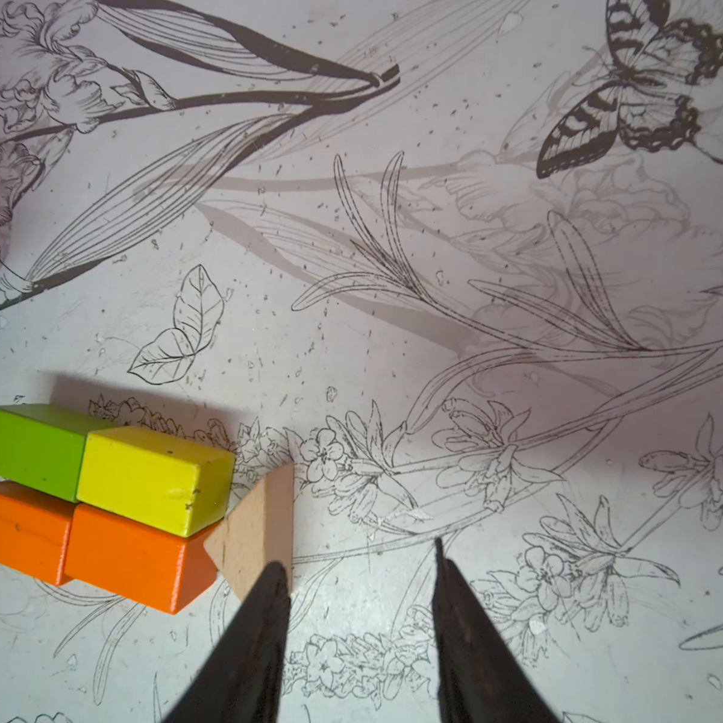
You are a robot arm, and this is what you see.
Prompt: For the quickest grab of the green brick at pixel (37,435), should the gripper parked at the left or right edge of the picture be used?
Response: Left

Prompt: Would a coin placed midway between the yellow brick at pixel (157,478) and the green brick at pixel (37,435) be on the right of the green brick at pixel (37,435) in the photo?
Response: Yes

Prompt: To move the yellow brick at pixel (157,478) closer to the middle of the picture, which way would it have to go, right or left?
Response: Right

